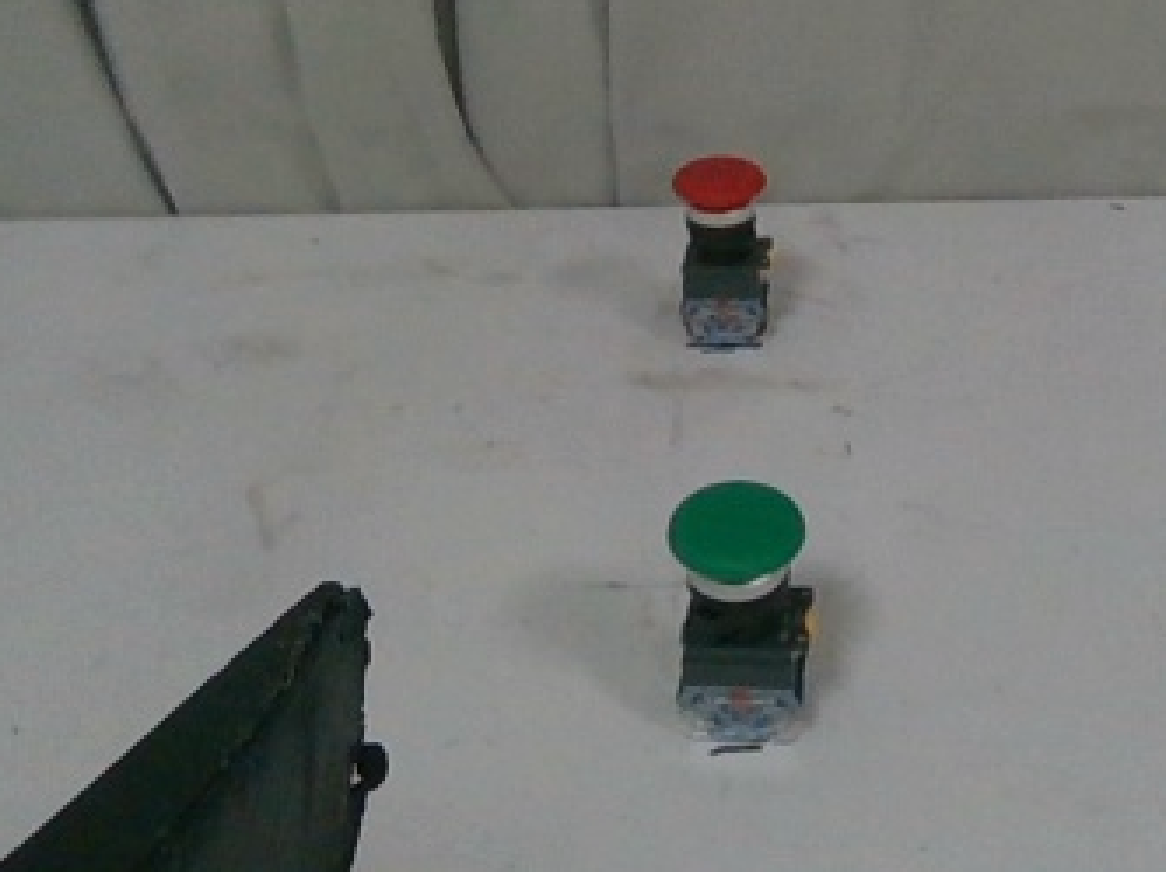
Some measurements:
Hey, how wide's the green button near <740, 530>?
3.7 centimetres.

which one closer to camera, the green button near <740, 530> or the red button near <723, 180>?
The green button.

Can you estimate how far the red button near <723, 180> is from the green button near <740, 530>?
21.8 centimetres.

